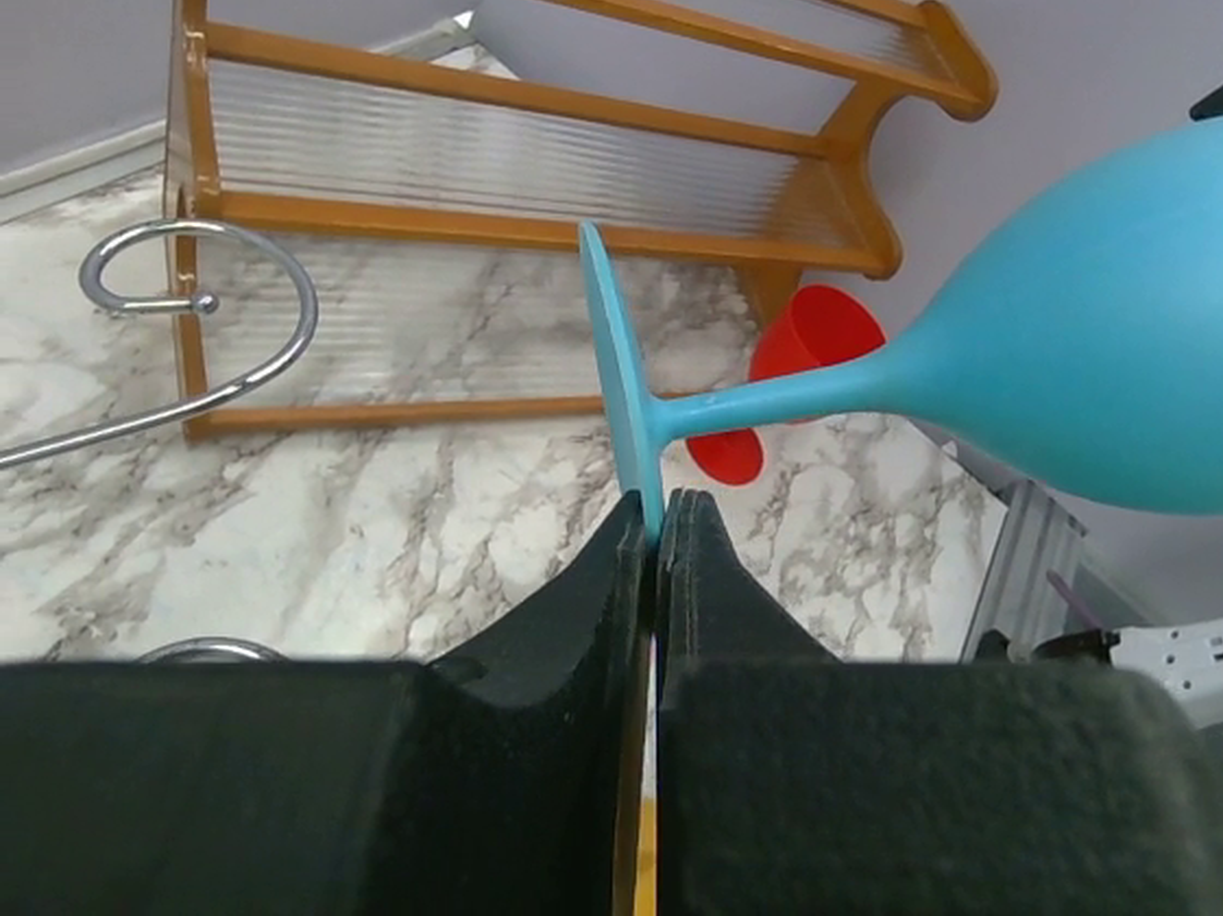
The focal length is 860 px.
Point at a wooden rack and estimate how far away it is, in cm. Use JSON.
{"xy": [792, 208], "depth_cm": 74.9}
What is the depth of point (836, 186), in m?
0.726
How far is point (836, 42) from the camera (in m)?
0.615
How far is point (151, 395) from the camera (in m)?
0.507
